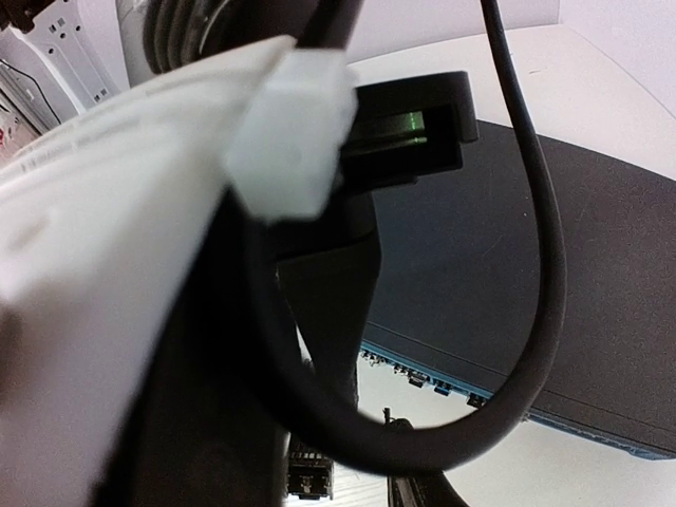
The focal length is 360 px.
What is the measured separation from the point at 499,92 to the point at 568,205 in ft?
0.825

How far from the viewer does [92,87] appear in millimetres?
310

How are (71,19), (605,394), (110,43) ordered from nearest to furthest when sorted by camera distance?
(605,394) < (71,19) < (110,43)

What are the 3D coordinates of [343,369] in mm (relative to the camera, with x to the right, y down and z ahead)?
(4, 30, 92)

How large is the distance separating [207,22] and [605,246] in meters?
0.349

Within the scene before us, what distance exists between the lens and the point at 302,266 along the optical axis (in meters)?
0.071

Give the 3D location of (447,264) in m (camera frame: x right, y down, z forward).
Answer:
(0.101, 0.009, 0.304)

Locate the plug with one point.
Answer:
(308, 476)

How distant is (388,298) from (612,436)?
22.2 centimetres

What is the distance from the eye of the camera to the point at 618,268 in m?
0.254

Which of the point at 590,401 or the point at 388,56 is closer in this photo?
the point at 590,401

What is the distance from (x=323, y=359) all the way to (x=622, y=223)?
13.47 inches

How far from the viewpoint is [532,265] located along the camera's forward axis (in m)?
0.281

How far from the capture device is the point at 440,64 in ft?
1.727

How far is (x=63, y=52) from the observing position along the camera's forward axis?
0.251m

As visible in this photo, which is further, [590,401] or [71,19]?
[71,19]

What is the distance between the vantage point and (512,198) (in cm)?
31.9

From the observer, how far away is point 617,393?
20.7 cm
